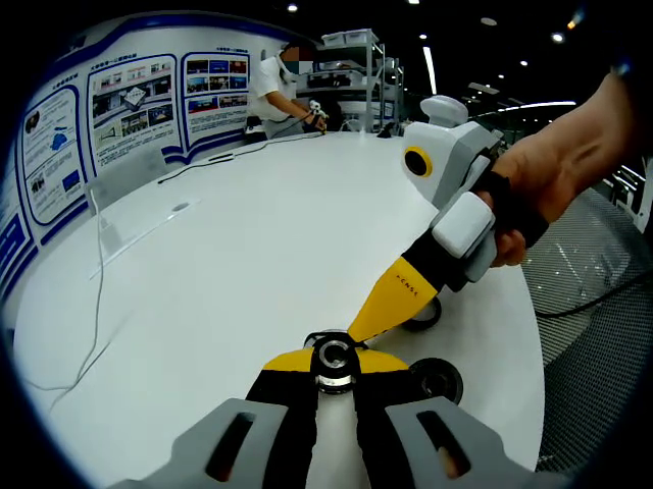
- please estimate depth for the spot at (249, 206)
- It's roughly 35.1 centimeters from the lens.
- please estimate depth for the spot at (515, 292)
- It's roughly 17.4 centimeters from the lens.
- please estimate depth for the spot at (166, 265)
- It's roughly 22.1 centimeters from the lens.
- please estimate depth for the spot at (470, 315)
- It's roughly 16.0 centimeters from the lens.
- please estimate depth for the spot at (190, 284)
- It's roughly 19.6 centimeters from the lens.
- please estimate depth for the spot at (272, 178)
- It's roughly 47.7 centimeters from the lens.
